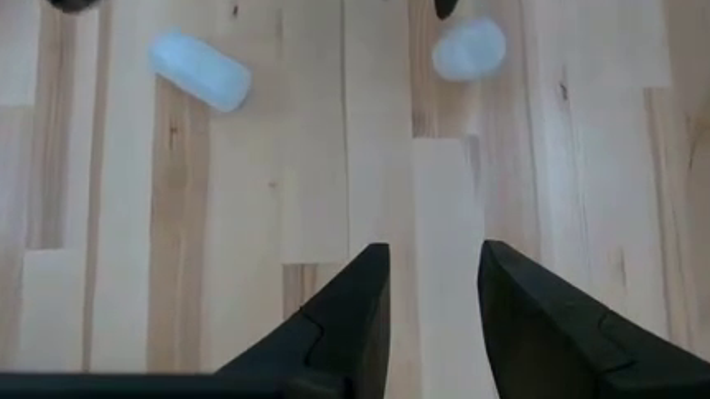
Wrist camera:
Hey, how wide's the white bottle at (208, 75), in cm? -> 3.3 centimeters
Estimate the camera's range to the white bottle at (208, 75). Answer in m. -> 0.342 meters
